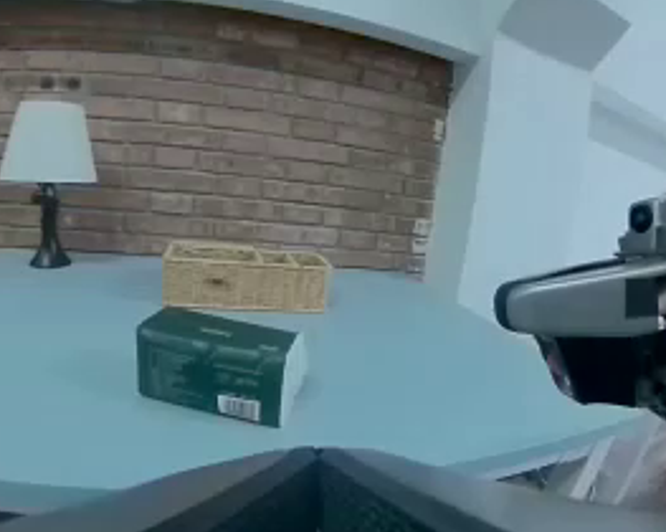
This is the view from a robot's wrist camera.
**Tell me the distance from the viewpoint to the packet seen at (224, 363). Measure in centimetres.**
35.0 centimetres.

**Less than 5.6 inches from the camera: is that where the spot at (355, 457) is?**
Yes.

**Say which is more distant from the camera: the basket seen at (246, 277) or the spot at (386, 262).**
The spot at (386, 262).

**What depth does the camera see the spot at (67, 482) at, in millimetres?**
242 millimetres.

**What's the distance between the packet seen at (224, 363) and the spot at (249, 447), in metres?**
0.082 metres.

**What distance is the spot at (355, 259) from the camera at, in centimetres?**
113.9 centimetres.

